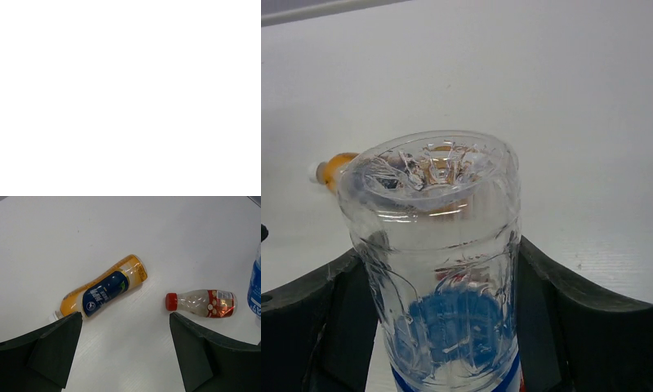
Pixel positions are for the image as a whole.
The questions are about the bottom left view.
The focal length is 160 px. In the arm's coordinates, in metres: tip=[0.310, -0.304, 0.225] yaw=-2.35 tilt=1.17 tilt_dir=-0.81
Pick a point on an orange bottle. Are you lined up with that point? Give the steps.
Orange bottle: pixel (102, 292)
Going straight down, the gripper lands at: (121, 330)
Error right in the picture: about -0.039 m
Error up in the picture: about 0.068 m
Picture right, in the arm's axes = (cos(yaw), sin(yaw)) = (cos(-2.35), sin(-2.35)) = (-0.703, -0.711)
Picture up, in the arm's axes = (-sin(yaw), cos(yaw)) = (0.711, -0.703)
Move = error right * picture right + error up * picture up = -0.039 * (-0.703, -0.711) + 0.068 * (0.711, -0.703) = (0.076, -0.020) m
New position = tip + move = (0.310, -0.304) + (0.076, -0.020) = (0.386, -0.324) m
Distance to move = sqrt(0.076^2 + (-0.020)^2) = 0.079 m
Lined up (within 0.02 m)? 0.079 >= 0.02, so no
